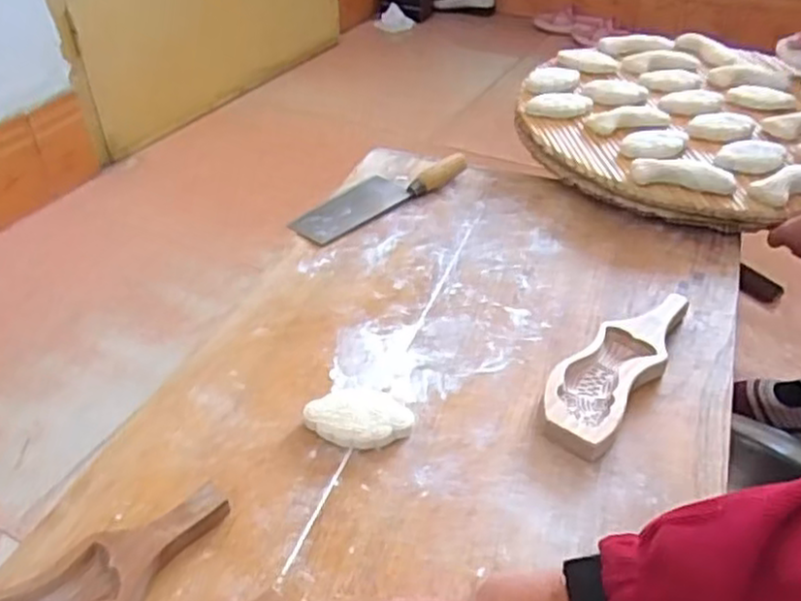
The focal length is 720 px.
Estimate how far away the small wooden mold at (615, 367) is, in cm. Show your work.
Edge pixels: (674, 292), (562, 446)
Real span ≈ 18.6 cm
Apparent span = √((674 − 562)² + (446 − 292)²) = 190 px
Depth = focal length × real span / apparent span = 720 × 18.6 / 190 = 70.5 cm
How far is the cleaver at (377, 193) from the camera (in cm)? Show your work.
Edge pixels: (299, 236), (462, 154)
Real span ≈ 24.7 cm
Apparent span = √((462 − 299)² + (236 − 154)²) = 182 px
Depth = focal length × real span / apparent span = 720 × 24.7 / 182 = 97.7 cm
